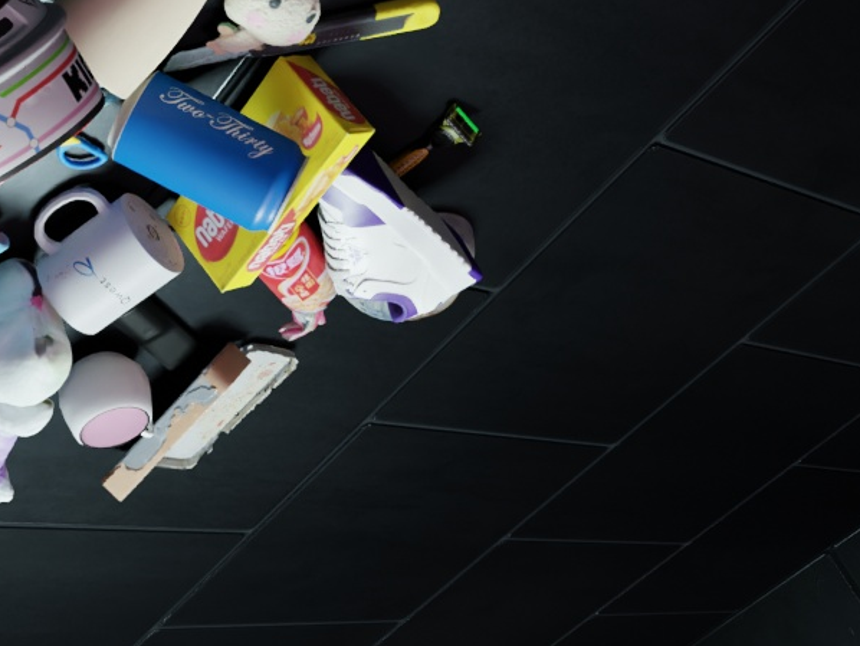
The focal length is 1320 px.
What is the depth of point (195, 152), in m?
0.995
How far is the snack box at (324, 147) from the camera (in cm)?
111.4
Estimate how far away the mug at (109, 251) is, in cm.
113.8
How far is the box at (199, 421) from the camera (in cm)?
141.8
